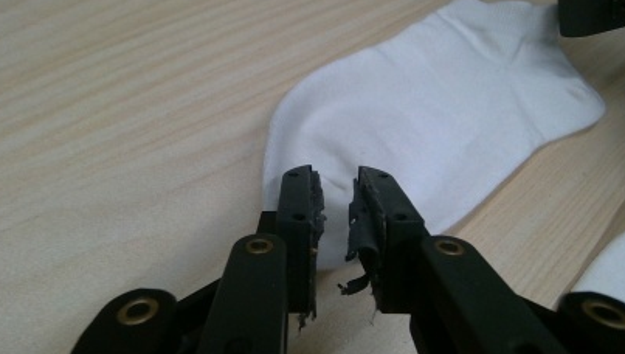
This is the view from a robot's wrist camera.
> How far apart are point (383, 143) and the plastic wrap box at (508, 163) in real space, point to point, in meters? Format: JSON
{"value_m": null}
> how far is point (2, 48) from the sock at (428, 109) in real life
Report lengths in meters. Format: JSON
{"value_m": 0.169}
